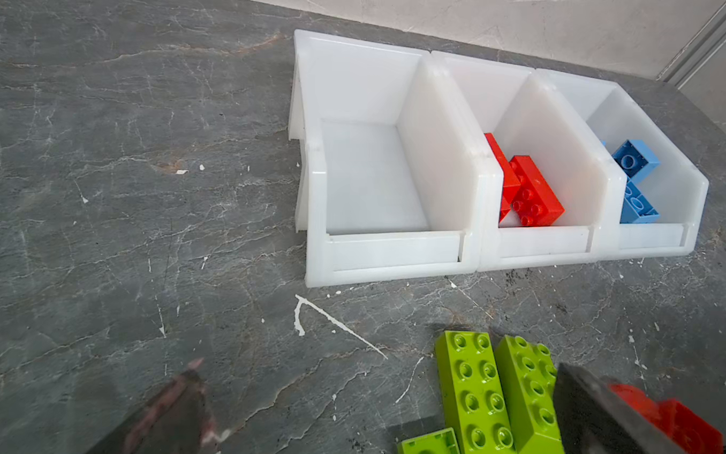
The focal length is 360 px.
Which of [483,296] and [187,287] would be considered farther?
[483,296]

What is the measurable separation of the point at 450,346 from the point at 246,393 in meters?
0.120

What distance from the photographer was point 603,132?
38.7 cm

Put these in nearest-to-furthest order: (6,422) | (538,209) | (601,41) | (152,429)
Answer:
(152,429), (6,422), (538,209), (601,41)

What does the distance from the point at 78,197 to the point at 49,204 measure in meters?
0.015

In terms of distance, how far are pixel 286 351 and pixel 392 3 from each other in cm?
46.2

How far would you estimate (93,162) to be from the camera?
0.862 feet

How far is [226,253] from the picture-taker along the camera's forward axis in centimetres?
24.9

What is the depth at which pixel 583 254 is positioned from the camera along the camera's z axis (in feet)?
0.926

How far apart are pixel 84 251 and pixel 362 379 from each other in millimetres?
182

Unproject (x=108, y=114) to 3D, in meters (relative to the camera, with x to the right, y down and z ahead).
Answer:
(-0.198, -0.083, 0.288)

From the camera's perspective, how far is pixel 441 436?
20.9 cm

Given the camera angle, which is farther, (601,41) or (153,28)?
(601,41)

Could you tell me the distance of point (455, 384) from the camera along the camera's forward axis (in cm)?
21.7

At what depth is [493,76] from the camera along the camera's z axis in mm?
331

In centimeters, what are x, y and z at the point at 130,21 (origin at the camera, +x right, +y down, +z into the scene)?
(-23.0, -19.2, 35.5)

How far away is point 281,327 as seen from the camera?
23.1 cm

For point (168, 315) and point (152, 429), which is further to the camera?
point (168, 315)

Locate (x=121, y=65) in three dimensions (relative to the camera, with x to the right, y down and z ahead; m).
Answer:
(-0.212, -0.134, 0.320)

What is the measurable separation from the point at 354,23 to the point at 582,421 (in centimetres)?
48.2

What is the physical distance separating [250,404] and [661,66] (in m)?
0.892

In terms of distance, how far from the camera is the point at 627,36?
0.597 metres

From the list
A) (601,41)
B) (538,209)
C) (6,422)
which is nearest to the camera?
(6,422)
